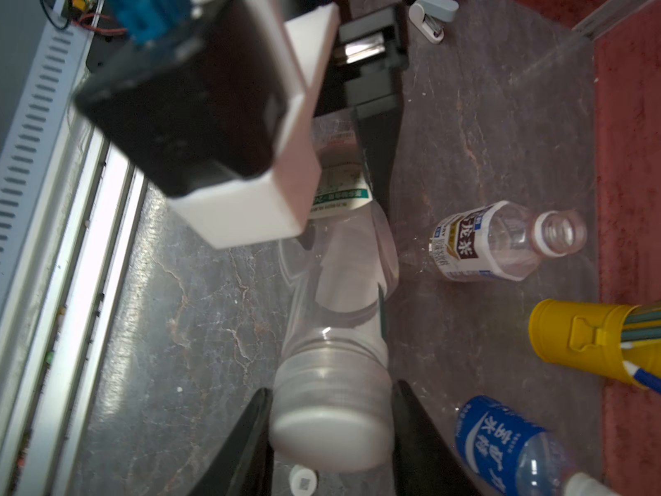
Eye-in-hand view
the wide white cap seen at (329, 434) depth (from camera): 7.9 cm.
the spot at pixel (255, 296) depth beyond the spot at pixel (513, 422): 9.1 cm.
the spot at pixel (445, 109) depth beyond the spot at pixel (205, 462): 13.2 cm.
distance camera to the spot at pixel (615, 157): 51.6 cm.
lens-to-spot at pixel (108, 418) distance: 28.6 cm.
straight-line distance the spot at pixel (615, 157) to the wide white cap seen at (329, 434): 72.0 cm.
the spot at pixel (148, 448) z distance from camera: 29.2 cm.
